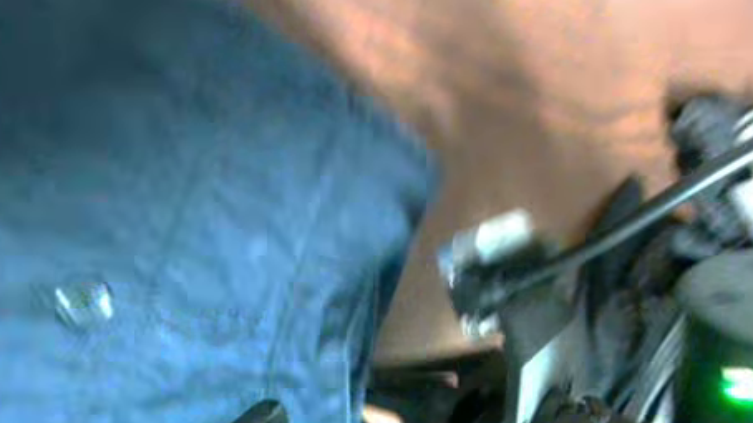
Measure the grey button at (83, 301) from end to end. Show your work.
Physical size ≈ 1.9 cm
Edges: (83, 281), (83, 329)
Size in pixels = 329 - 281 = 48 px
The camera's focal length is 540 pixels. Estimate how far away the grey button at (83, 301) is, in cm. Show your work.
Distance = focal length · physical size / size in pixels = 540 · 1.9 / 48 = 21.4 cm
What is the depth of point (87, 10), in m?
0.200
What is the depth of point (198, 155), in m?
0.230
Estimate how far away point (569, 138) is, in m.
0.379
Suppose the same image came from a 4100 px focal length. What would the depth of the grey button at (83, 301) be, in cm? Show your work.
Distance = focal length · physical size / size in pixels = 4100 · 1.9 / 48 = 162.3 cm
